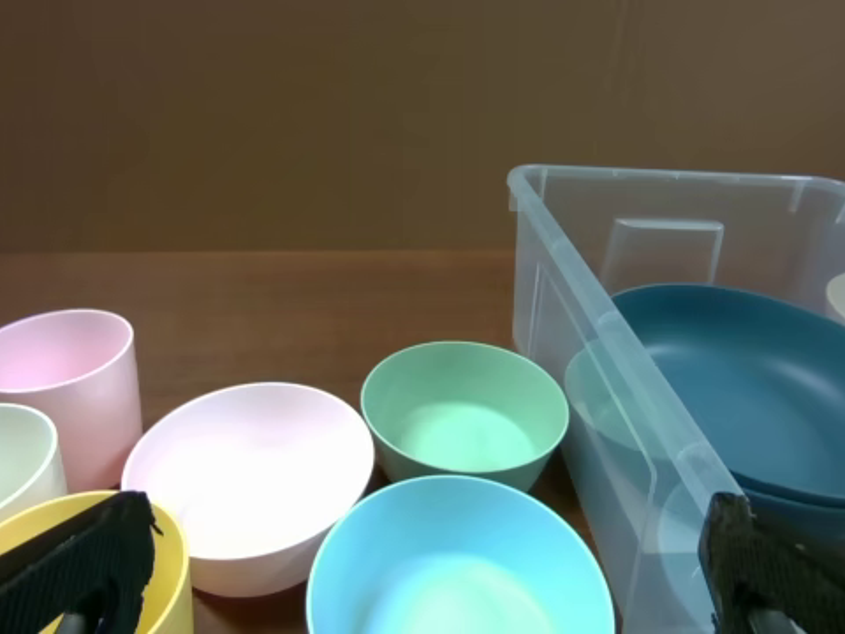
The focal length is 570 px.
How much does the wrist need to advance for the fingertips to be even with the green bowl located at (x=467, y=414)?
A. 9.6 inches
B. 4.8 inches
A
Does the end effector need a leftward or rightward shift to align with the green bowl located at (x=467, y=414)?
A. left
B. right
B
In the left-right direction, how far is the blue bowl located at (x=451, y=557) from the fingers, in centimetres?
1.0 centimetres to the right
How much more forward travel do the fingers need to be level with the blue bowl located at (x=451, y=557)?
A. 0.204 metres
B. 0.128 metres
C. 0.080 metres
B
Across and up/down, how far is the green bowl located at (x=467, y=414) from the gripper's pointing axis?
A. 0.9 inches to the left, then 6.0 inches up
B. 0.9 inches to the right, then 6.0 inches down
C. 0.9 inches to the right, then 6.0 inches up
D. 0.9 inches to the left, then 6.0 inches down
B
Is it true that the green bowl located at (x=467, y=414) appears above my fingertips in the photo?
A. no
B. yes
B
